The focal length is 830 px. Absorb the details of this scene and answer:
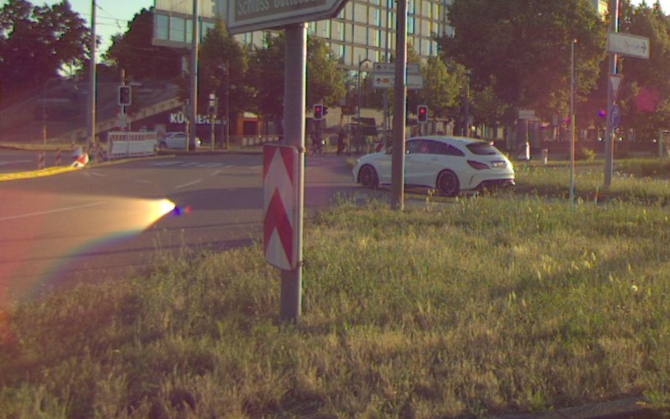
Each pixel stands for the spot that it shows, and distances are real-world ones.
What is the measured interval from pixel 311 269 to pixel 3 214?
23.0 ft

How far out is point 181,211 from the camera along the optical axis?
13.4 m

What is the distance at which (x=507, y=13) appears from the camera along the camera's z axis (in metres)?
46.1

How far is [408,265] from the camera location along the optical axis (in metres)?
7.59

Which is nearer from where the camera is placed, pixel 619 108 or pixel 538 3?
pixel 538 3

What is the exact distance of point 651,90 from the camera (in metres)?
61.0

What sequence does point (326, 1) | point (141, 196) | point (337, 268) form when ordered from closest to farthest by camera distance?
point (326, 1) → point (337, 268) → point (141, 196)

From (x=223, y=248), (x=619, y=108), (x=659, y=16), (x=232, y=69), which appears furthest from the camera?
(x=232, y=69)

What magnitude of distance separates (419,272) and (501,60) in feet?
132

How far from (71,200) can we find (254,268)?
25.9 feet

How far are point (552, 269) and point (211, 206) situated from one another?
26.8 feet

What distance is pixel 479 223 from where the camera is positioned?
10.3 metres

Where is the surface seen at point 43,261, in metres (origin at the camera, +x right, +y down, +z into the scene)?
(-2.85, 0.47, 9.01)

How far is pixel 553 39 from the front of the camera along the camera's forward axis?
152ft

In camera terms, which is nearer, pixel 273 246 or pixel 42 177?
pixel 273 246

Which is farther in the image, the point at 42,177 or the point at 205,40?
the point at 205,40

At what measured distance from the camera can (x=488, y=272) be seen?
715 centimetres

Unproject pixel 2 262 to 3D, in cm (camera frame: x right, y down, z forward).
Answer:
(-317, 47, 884)

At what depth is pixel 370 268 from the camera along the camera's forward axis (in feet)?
23.7

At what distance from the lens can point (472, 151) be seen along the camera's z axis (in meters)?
19.3

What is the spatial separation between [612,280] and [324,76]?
6470 centimetres

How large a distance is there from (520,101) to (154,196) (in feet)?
106

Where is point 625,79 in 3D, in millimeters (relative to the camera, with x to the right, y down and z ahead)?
(20241, -8657, 55112)
